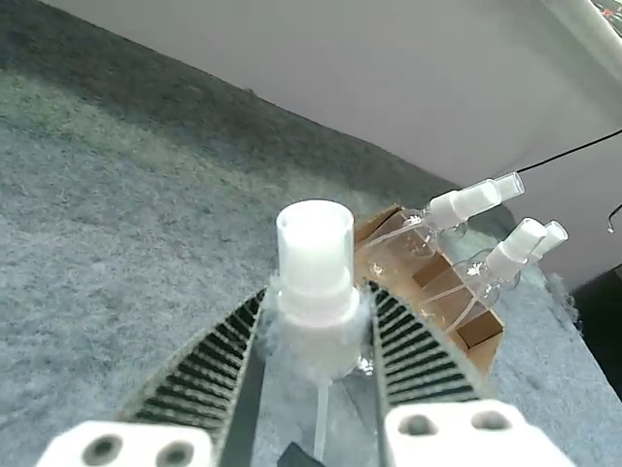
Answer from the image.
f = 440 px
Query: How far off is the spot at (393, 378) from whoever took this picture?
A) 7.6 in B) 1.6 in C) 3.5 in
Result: C
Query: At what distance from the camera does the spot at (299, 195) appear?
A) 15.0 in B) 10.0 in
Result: A
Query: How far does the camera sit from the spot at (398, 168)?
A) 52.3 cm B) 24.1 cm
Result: A
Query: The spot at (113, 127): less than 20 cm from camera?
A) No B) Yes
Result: A
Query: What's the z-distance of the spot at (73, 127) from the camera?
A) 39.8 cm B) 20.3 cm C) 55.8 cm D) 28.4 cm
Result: D
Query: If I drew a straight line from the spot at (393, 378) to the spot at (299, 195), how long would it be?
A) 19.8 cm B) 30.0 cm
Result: B
